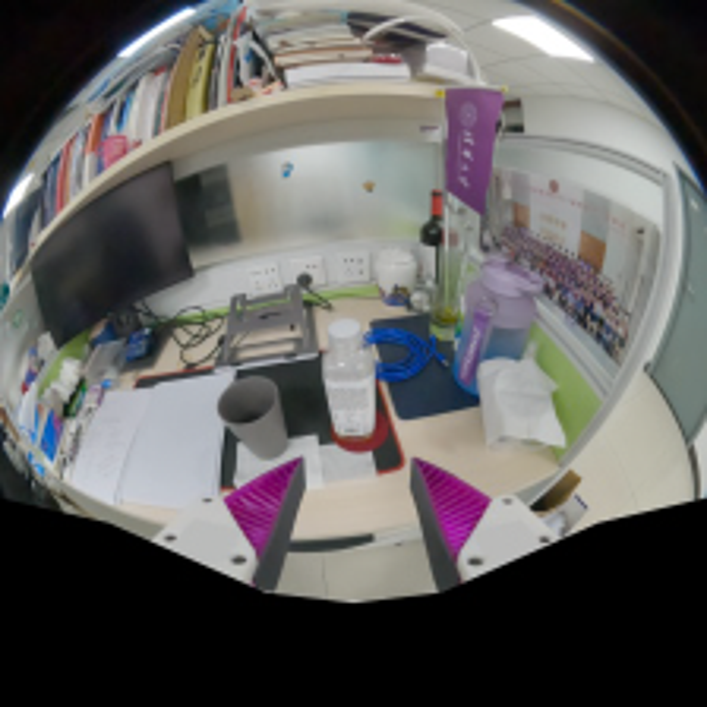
Query: depth from camera for the table at (348, 481)
A rough figure will do. Write numbers in words.
Result: thirty-three centimetres
Query: What distance separates the white sheet at (134, 449) from the camera? A rough figure will do. Write numbers in words.
Result: thirty-five centimetres
Query: Give the depth of the purple banner at (475, 153) relative to the camera. A rough figure will do. Write numbers in words.
Result: twenty-seven centimetres
Query: In this image, is pixel (172, 184) over 24 centimetres away from the camera? Return a boolean.
Result: true
Query: Need to know how much deeper pixel (190, 396) is than pixel (276, 557). A rough figure will do. Write numbers in words.
Result: thirty-eight centimetres
